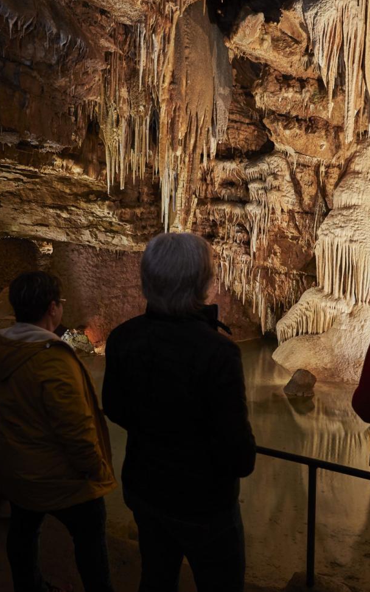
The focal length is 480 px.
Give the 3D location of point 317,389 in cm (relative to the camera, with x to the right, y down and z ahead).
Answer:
(210, 148, 761)

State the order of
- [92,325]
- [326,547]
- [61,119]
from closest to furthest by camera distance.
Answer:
[326,547], [61,119], [92,325]

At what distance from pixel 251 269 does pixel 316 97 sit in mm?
3734

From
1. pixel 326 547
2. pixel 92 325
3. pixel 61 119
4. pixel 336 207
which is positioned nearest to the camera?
pixel 326 547

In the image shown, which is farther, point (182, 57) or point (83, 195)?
point (83, 195)

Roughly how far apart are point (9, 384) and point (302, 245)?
8.77m

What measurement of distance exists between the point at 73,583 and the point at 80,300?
28.7ft

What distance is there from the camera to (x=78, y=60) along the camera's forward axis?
5890 millimetres

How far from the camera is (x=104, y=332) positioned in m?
10.8

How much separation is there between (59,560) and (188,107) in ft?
22.1

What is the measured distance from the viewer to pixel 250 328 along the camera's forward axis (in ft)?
41.7

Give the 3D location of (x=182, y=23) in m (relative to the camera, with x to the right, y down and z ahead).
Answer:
(-0.04, -3.85, 6.82)

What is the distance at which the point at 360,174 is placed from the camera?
7.97 m

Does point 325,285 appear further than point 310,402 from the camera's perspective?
Yes

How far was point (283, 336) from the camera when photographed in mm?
9067

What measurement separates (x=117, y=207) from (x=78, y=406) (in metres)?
8.63

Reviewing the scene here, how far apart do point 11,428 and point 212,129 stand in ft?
24.9

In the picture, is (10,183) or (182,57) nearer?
(182,57)

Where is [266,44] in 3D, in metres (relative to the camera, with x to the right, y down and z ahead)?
(1.18, -3.63, 6.95)

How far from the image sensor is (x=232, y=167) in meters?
9.40

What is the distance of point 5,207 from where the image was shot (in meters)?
9.06

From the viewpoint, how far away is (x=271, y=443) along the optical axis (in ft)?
17.5

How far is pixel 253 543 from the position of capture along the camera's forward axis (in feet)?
11.2
